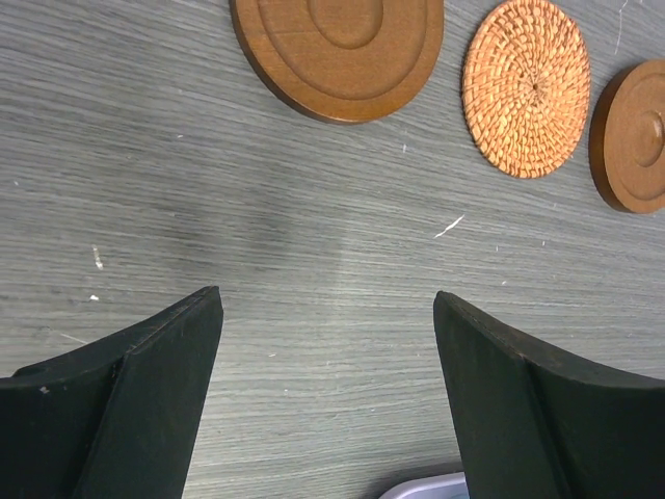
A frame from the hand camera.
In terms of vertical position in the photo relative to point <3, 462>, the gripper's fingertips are further up.
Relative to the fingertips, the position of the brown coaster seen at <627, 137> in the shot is higher.
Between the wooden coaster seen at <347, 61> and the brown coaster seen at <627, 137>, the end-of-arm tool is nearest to the wooden coaster.
